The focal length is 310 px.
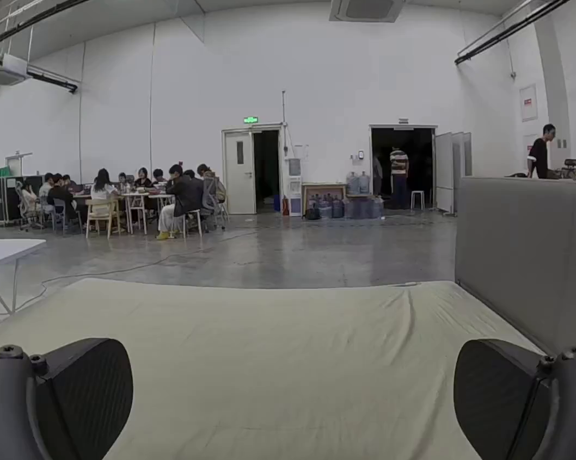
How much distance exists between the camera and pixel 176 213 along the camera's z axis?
4.755 meters

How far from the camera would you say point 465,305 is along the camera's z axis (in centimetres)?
109.3

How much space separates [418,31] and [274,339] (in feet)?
26.144

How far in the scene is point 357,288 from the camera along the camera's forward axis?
1.414 metres

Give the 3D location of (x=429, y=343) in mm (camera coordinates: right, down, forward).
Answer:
(447, 372, 887)

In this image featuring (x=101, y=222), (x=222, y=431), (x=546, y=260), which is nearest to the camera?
(x=222, y=431)

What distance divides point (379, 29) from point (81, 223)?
797.7 cm

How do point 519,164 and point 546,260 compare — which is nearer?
point 546,260

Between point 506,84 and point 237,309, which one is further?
point 506,84

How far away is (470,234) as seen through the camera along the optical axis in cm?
118.6

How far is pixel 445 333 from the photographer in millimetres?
928

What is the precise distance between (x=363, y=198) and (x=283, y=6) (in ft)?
16.652

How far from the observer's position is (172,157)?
282.02 inches

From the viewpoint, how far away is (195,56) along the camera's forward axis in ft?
21.754

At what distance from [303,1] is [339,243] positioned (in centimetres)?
597.2

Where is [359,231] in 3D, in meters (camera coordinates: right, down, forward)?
(1.220, 0.045, 5.241)

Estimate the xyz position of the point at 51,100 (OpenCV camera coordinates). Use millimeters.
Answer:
(-7200, -3671, 7010)

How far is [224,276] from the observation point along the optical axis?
3.238 m

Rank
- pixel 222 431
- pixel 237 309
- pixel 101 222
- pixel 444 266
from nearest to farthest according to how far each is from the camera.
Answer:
pixel 222 431, pixel 237 309, pixel 444 266, pixel 101 222

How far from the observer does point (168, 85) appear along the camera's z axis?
22.360ft

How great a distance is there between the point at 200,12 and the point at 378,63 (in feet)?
14.959

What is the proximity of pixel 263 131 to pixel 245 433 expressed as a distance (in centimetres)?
702.4

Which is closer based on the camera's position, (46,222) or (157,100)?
(46,222)
